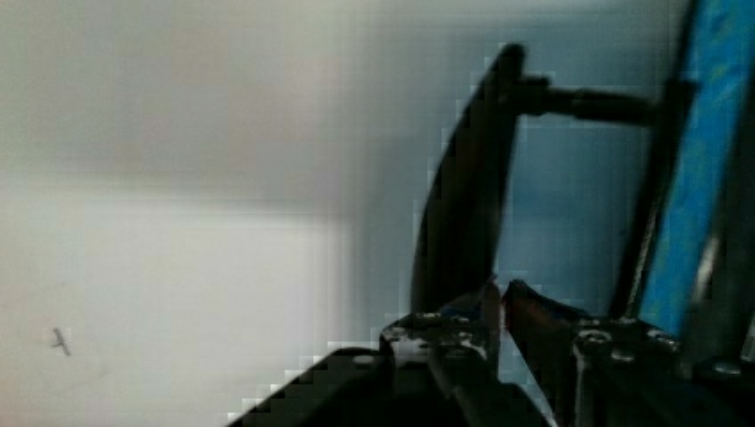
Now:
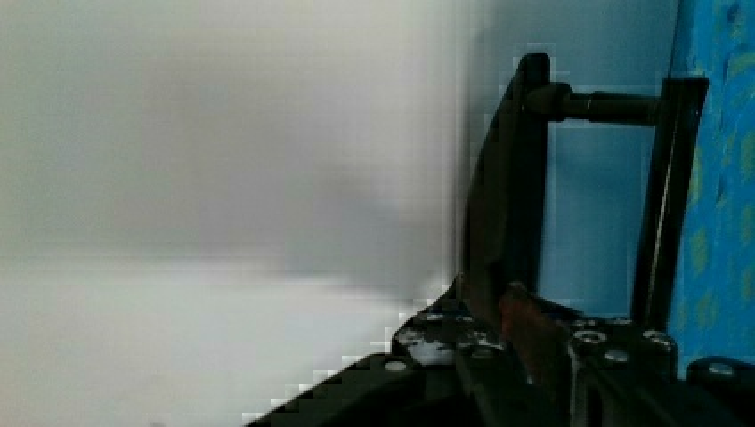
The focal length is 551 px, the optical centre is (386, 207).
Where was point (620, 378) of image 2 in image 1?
on the gripper
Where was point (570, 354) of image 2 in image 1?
on the gripper
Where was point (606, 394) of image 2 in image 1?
on the gripper
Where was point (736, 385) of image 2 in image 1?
on the gripper
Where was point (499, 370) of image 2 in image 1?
on the gripper
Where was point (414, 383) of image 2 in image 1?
on the gripper
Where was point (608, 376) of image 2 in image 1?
on the gripper
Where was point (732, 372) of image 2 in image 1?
on the gripper
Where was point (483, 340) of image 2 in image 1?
on the gripper
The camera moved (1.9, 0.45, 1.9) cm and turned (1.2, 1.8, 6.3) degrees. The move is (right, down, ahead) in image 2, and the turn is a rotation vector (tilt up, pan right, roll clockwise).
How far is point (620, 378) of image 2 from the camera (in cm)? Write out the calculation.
Match in image 1: it moves with the camera, so can't triangulate
Estimated depth ≈ 10.3 cm
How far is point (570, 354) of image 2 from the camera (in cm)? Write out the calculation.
Match in image 1: it moves with the camera, so can't triangulate
Estimated depth ≈ 11.9 cm
